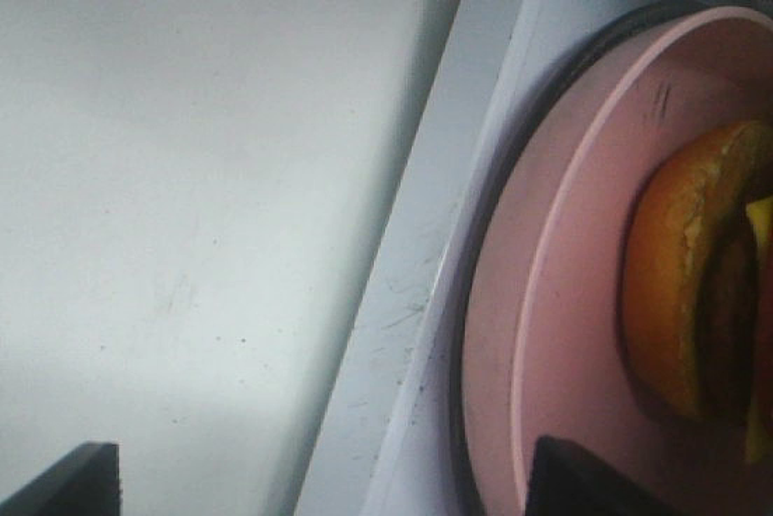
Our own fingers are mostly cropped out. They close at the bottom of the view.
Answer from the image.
**sideways move needed to align with the pink plate at x=579, y=352 in m?**
Right 0.088 meters.

**How far does the hand need to go straight ahead to be even with the pink plate at x=579, y=352 in m?**
0.112 meters.

